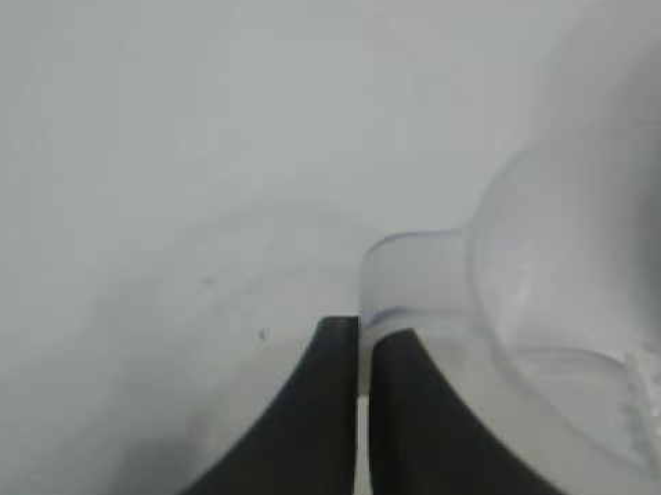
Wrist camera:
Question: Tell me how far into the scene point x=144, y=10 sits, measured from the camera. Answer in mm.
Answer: 282 mm

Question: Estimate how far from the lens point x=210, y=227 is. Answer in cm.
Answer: 22.0 cm

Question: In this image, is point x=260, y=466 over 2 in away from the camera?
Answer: yes

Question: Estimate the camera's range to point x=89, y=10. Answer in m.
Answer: 0.283 m

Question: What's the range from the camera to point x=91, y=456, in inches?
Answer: 7.2 in

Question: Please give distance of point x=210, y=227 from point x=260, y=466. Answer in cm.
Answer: 14.8 cm

